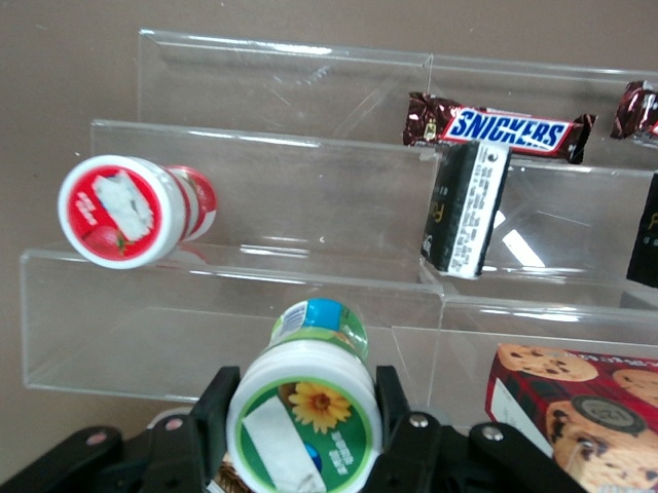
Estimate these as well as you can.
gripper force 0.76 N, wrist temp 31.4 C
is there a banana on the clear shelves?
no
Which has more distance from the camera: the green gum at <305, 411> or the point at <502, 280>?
point at <502, 280>
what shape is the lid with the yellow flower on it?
It's round.
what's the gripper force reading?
The gripper force is 0.76 N.
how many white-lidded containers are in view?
two
